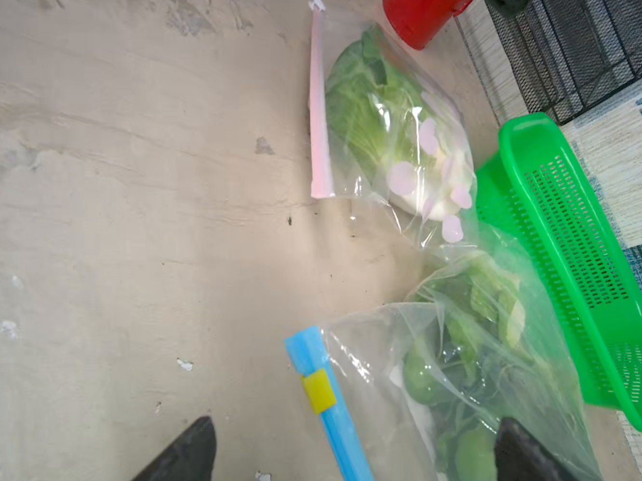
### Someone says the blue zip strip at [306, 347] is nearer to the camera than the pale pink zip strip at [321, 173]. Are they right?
yes

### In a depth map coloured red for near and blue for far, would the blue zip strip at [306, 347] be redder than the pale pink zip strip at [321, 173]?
yes

